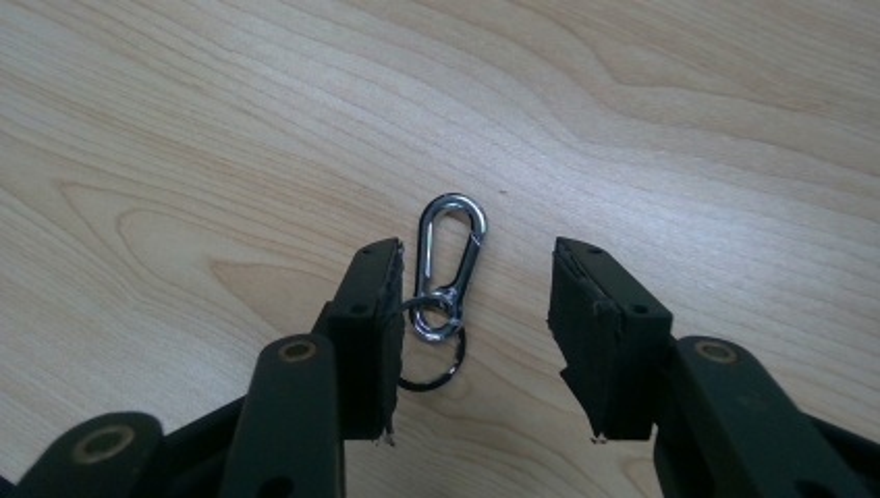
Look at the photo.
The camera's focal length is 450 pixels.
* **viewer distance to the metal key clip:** 149 mm.
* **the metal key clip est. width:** 19 mm.
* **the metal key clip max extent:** 50 mm.
